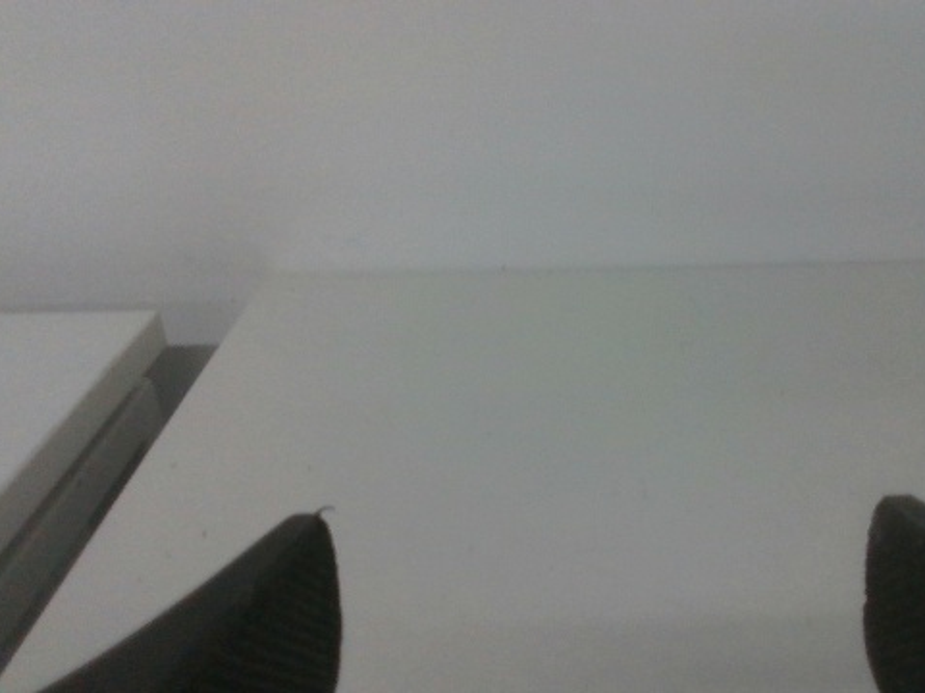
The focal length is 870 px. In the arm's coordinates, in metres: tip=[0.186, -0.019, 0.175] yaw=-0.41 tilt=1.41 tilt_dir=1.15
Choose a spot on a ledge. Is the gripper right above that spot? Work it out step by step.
Ledge: pixel (43, 414)
Where the gripper would land: below the picture
Offset right in the picture ≈ -0.279 m
Offset up in the picture ≈ 0.298 m
Picture right, in the arm's axes = (cos(yaw), sin(yaw)) = (cos(-0.41), sin(-0.41)) = (0.917, -0.399)
Picture up, in the arm's axes = (-sin(yaw), cos(yaw)) = (0.399, 0.917)
Move = offset right × picture right + offset up × picture up = -0.279 × (0.917, -0.399) + 0.298 × (0.399, 0.917) = (-0.137, 0.385) m
Target = tip + move = (0.186, -0.019) + (-0.137, 0.385) = (0.049, 0.366) m
Distance to move = √((-0.137)² + 0.385²) = 0.409 m
Lined up (within 0.02 m)? 0.409 ≥ 0.02, so no
